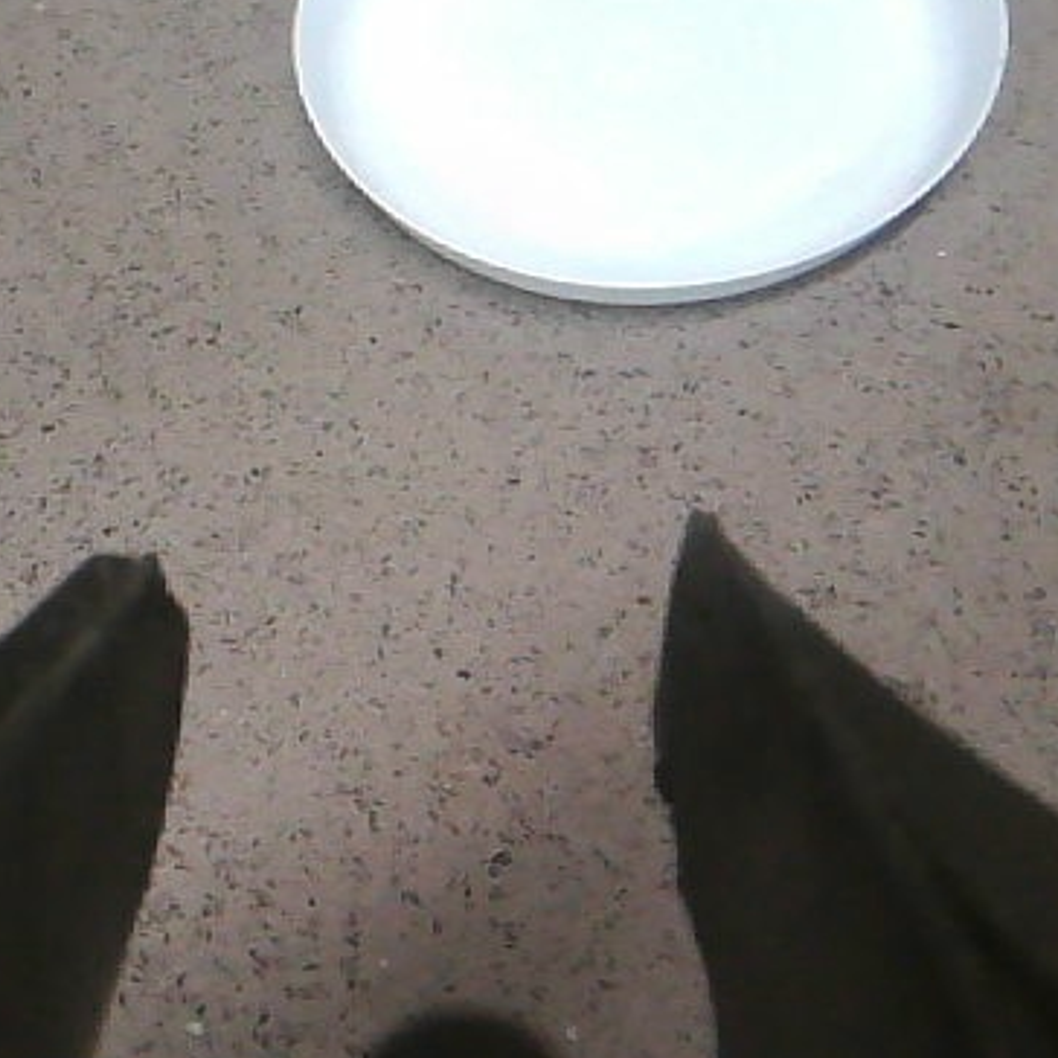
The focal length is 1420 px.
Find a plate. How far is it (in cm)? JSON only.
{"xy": [640, 47], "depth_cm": 39.1}
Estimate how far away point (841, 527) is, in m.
0.310
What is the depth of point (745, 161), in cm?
36.5
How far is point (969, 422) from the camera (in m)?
0.322
